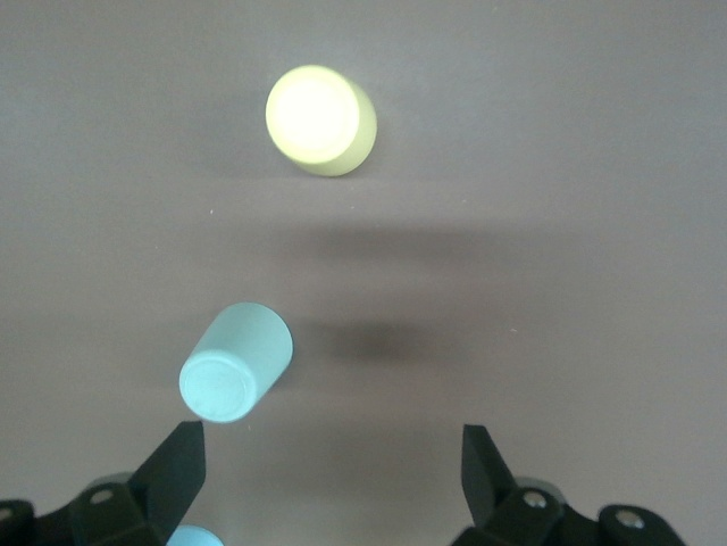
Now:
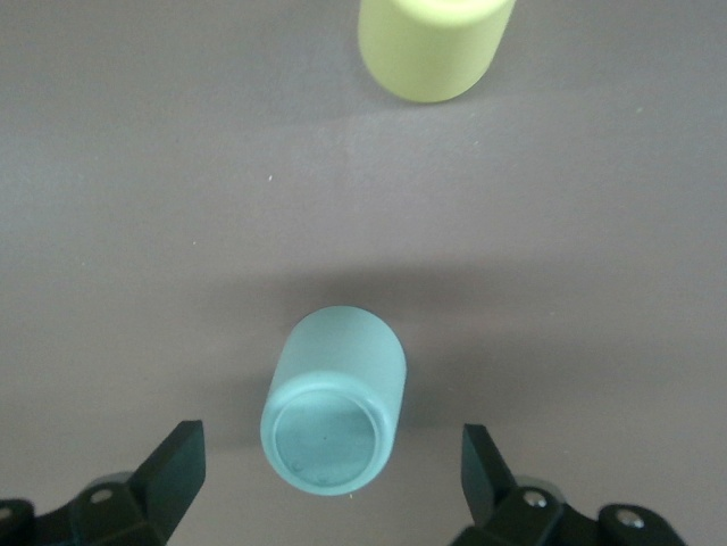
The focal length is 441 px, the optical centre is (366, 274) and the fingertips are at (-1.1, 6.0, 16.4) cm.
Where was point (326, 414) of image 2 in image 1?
[217, 375]
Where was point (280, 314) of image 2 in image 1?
[211, 302]
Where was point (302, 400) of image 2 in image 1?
[203, 366]
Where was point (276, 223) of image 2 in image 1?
[213, 241]
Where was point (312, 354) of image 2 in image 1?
[218, 337]
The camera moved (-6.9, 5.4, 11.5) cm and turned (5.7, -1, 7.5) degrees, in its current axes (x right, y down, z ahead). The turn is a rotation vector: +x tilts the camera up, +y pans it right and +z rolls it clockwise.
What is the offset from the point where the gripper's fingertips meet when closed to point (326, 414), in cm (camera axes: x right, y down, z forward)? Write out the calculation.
Same point in image 1: (217, 375)
Lens distortion: small
Without the rotation = (217, 375) rotated by (-5.7, 1, -7.5) degrees = (239, 440)
Shift in x = 239 − 326 = -87 px
Pixels from centre = 239 − 366 = -127 px
Depth = (focal length × move right − pixels from centre × move ahead) ÷ shift = (441 × (-6.9) − (-127) × 11.5) ÷ (-87) = (-3042.9 − (-1460.5)) ÷ (-87) = -1582.4 ÷ (-87) = 18.2 cm
Right of the camera = (x − centre x) × depth ÷ focal length = (326 − 366) × 18.2 ÷ 441 = -1.7 cm
Down from the camera = (y − centre y) × depth ÷ focal length = (414 − 274) × 18.2 ÷ 441 = 5.8 cm
From the fingertips = (right, down, depth) − fingertips = (-1.7, 5.8, 18.2) − (-1.1, 6.0, 16.4) = (-0.6, -0.2, 1.8) cm
Would closing now pinch that exact spot? no
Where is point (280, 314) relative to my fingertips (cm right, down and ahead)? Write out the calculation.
Same point in image 1: (211, 302)
Lens distortion: small
Without the rotation = (211, 302) rotated by (-5.7, 1, -7.5) degrees = (225, 366)
Shift in x = 225 − 280 = -55 px
Pixels from centre = 225 − 366 = -141 px
Depth = (focal length × move right − pixels from centre × move ahead) ÷ shift = (441 × (-6.9) − (-141) × 11.5) ÷ (-55) = (-3042.9 − (-1621.5)) ÷ (-55) = -1421.4 ÷ (-55) = 25.8 cm
Right of the camera = (x − centre x) × depth ÷ focal length = (280 − 366) × 25.8 ÷ 441 = -5.0 cm
Down from the camera = (y − centre y) × depth ÷ focal length = (314 − 274) × 25.8 ÷ 441 = 2.3 cm
From the fingertips = (right, down, depth) − fingertips = (-5.0, 2.3, 25.8) − (-1.1, 6.0, 16.4) = (-3.9, -3.7, 9.4) cm
Would closing now pinch that exact spot? no
